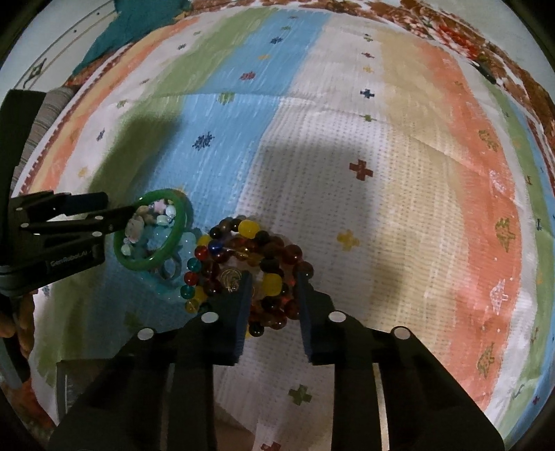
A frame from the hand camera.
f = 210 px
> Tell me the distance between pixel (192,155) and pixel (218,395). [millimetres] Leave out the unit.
199
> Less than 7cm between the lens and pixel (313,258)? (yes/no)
no
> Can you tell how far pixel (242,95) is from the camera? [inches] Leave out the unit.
7.6
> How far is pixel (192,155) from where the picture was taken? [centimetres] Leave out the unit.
17.5
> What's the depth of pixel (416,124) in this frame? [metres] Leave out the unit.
0.168
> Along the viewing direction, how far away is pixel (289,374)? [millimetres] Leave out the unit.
118
